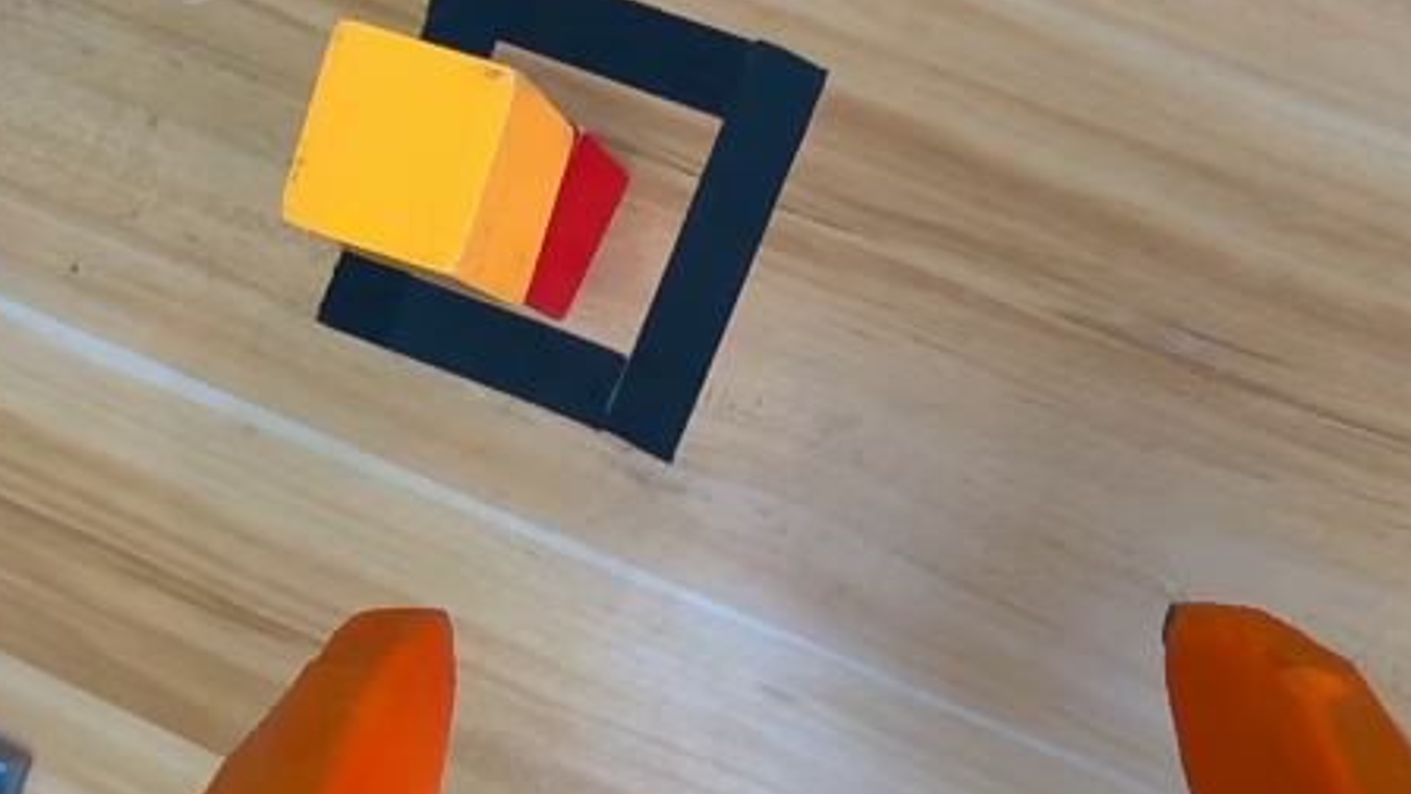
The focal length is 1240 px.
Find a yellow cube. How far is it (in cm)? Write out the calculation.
Pixel: (429, 162)
Edge pixels: (308, 121), (557, 200)
Size in pixels = √((557 − 308)² + (200 − 121)²) = 261 px
Actual size ≈ 5.1 cm
Depth = focal length × actual size / size in pixels = 1240 × 5.1 / 261 = 24.2 cm
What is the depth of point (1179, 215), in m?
0.288
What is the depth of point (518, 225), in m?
0.251
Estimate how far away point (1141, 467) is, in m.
0.293
